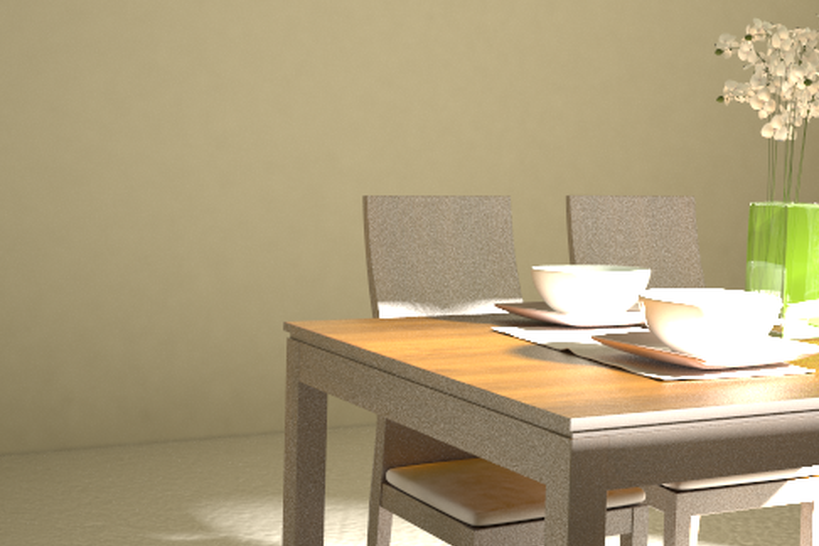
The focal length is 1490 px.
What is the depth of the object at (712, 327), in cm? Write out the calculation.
Edge pixels: (644, 309), (780, 309)
Physical size ≈ 22.2 cm
Apparent size = 780 - 644 = 136 px
Distance from the camera = focal length × physical size / apparent size = 1490 × 22.2 / 136 = 243.2 cm
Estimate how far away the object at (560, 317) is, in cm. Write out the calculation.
Edge pixels: (498, 307), (645, 315)
Physical size ≈ 28.5 cm
Apparent size = √((645 - 498)² + (315 - 307)²) = 147 px
Distance from the camera = focal length × physical size / apparent size = 1490 × 28.5 / 147 = 288.9 cm
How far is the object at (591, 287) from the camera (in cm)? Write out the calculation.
Edge pixels: (532, 278), (650, 278)
Physical size ≈ 22.7 cm
Apparent size = 650 - 532 = 118 px
Distance from the camera = focal length × physical size / apparent size = 1490 × 22.7 / 118 = 286.6 cm
